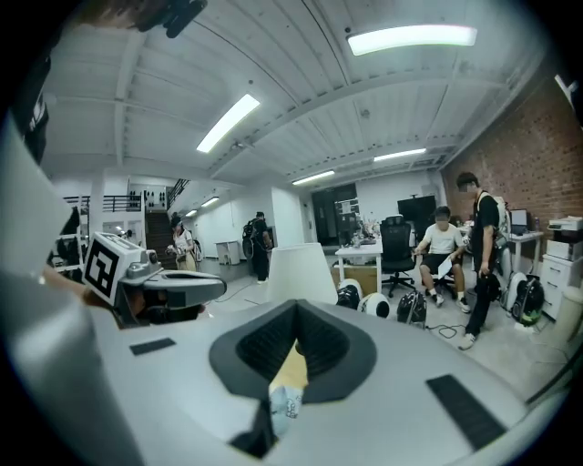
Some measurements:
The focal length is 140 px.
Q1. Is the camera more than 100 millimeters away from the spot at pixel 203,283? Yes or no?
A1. yes

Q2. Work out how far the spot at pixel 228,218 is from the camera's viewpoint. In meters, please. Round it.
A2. approx. 4.66 meters

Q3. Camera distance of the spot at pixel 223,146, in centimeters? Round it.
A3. approx. 231 centimeters

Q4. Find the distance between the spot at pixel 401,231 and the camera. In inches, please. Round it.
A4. approx. 79 inches

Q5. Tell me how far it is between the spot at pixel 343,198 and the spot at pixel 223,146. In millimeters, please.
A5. approx. 4090 millimeters

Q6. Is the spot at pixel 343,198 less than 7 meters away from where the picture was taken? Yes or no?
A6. yes

